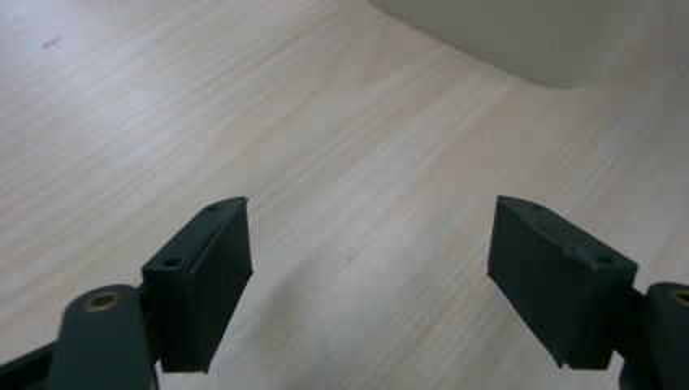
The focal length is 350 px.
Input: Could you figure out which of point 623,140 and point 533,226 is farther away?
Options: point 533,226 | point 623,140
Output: point 623,140
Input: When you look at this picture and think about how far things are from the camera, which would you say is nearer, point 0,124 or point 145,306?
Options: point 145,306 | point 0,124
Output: point 145,306
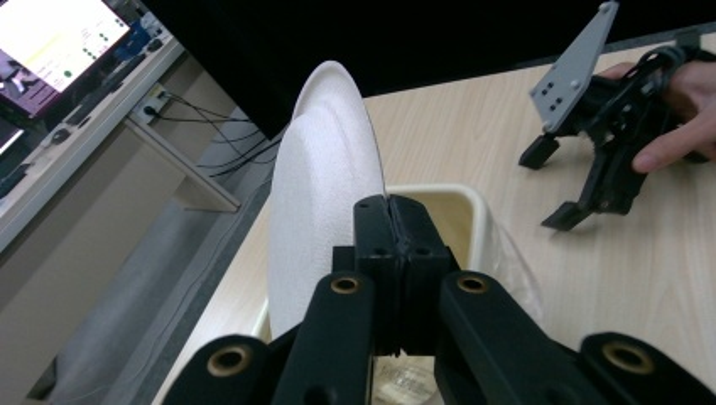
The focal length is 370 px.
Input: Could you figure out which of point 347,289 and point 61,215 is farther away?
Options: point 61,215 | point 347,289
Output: point 61,215
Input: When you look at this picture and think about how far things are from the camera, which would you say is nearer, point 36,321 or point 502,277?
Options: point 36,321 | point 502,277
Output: point 502,277
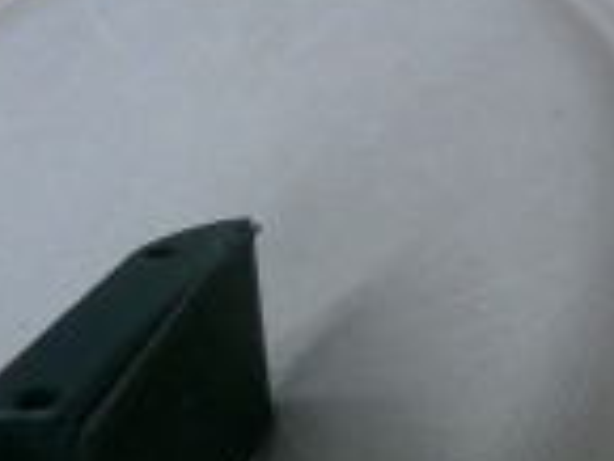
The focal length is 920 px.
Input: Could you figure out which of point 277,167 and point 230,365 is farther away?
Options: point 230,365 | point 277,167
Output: point 277,167
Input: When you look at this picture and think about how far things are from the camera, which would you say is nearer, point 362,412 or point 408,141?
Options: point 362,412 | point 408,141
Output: point 362,412
